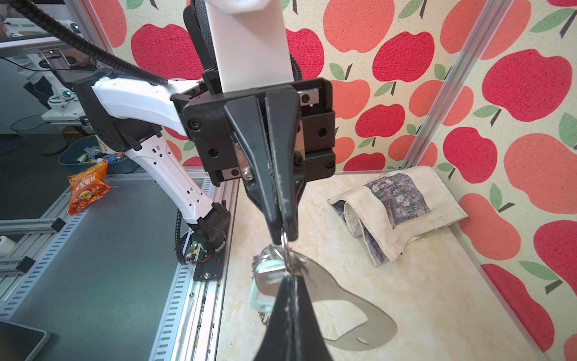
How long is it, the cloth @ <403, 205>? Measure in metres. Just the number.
0.348
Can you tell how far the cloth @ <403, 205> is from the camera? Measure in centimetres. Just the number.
63.2
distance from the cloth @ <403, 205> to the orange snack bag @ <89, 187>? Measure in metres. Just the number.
1.004
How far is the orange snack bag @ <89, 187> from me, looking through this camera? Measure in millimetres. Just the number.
648
